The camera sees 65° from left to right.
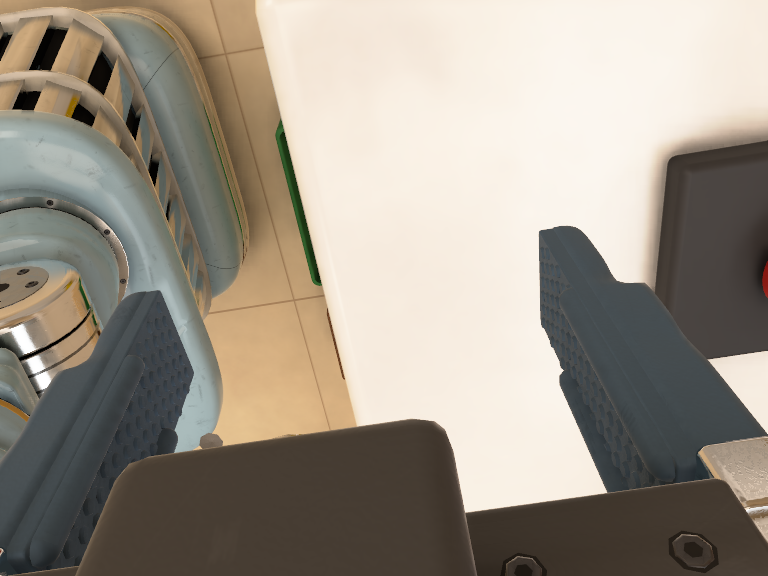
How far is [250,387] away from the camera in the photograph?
55.13 inches

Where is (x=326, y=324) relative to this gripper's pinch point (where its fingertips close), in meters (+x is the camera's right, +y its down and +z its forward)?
(-0.118, 0.075, 1.159)

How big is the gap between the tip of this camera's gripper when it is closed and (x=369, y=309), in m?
0.147

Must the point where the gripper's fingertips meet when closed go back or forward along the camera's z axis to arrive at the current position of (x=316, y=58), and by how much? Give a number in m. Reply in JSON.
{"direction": "forward", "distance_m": 0.083}

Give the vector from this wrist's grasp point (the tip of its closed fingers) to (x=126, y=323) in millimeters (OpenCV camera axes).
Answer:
(-52, 4, -19)

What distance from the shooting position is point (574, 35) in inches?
9.48

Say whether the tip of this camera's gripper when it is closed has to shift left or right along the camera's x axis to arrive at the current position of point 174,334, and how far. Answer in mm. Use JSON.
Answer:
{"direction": "left", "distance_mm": 47}

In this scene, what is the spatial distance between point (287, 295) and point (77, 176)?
27.59 inches

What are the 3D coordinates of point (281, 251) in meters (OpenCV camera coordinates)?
(-0.206, -0.073, 1.218)

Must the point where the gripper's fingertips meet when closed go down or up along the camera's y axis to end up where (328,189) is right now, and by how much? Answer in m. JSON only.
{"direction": "up", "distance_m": 0.048}

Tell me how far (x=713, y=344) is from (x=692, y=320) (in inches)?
0.84

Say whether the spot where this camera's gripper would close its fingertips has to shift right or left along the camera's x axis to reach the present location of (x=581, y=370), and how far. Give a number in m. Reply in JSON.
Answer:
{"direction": "right", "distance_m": 0.049}

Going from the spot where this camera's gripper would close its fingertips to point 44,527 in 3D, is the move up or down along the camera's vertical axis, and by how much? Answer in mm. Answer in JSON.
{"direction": "down", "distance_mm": 32}

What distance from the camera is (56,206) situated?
0.585 meters

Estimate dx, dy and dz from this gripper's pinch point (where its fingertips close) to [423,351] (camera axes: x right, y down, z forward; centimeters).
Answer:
(2.8, 2.9, 16.2)

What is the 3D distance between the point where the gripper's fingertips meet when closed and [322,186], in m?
0.123

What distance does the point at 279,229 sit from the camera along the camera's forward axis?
1.193m

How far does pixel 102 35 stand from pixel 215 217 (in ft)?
1.008

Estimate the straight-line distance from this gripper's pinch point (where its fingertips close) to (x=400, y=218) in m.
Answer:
0.127

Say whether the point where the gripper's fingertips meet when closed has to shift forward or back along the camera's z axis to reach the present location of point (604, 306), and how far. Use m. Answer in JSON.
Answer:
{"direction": "back", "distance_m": 0.041}
